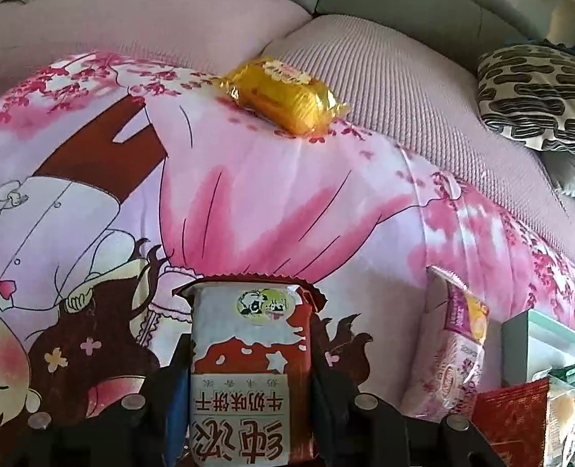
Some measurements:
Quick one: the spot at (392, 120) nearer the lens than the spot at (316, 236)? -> no
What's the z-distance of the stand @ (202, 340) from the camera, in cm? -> I can't tell, because I don't see any stand.
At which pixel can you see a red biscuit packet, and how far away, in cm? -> (250, 388), 8.8 centimetres
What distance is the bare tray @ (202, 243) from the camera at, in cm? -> This photo doesn't show any bare tray.
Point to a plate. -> This photo doesn't show any plate.
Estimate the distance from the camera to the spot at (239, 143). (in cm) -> around 23.6 centimetres
